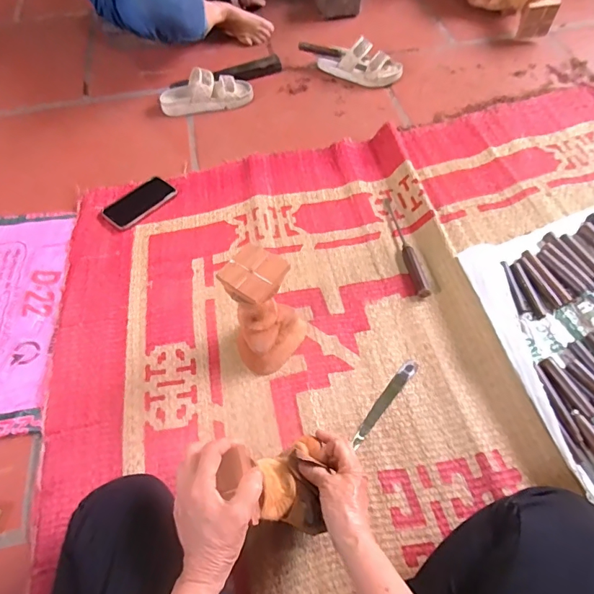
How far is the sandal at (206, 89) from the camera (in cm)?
109.7
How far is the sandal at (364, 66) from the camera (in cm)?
113.1
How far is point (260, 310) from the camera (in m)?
0.630
